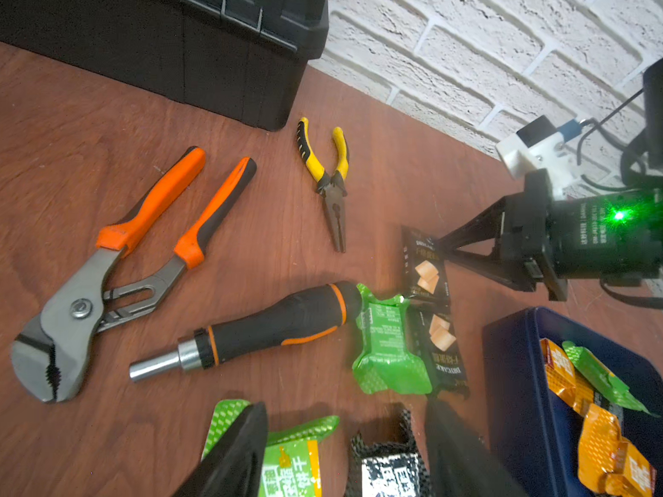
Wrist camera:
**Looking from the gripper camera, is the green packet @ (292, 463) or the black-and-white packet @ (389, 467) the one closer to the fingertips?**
The green packet.

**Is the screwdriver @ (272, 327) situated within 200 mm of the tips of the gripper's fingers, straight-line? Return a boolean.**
True

